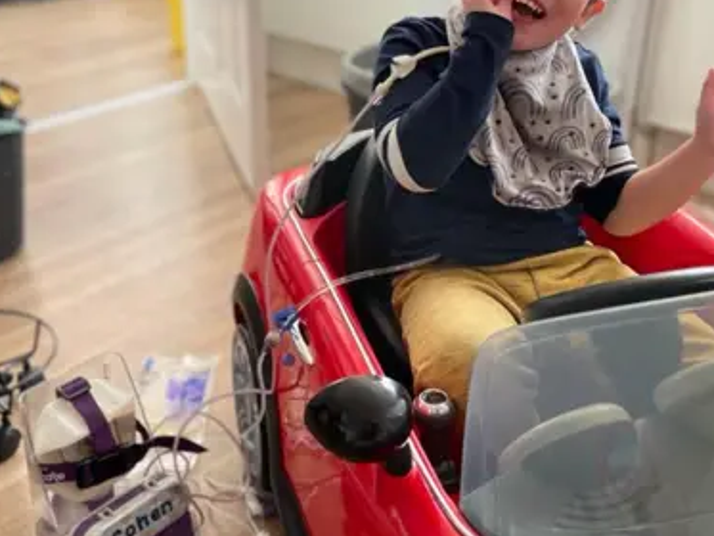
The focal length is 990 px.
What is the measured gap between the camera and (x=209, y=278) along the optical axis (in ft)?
6.29

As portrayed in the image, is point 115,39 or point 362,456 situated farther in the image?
point 115,39

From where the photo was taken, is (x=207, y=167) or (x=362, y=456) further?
(x=207, y=167)

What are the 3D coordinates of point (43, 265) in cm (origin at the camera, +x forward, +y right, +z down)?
(195, -61, -1)

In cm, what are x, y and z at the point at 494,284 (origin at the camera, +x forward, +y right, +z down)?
(109, 15, 2)

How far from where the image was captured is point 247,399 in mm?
1355

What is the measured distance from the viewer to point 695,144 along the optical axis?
1036 millimetres

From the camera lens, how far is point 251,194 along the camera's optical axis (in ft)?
7.37

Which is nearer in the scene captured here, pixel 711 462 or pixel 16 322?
pixel 711 462

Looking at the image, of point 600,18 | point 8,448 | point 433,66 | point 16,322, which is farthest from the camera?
point 600,18

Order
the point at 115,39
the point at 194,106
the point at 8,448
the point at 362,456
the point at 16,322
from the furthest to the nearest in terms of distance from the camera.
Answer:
the point at 115,39, the point at 194,106, the point at 16,322, the point at 8,448, the point at 362,456

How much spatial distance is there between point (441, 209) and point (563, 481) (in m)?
0.40

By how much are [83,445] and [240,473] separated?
1.03 ft

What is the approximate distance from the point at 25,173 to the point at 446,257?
5.17 ft

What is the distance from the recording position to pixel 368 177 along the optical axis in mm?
1099

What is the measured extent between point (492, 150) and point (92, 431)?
56cm

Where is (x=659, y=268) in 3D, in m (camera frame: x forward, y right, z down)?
(1.22, 0.38, 0.00)

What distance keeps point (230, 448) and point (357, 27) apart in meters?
1.68

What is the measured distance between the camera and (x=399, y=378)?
1.06m

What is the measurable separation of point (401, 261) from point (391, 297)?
0.04 metres

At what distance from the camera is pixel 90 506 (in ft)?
3.86

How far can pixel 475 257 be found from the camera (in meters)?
1.10

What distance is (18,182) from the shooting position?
1923 mm
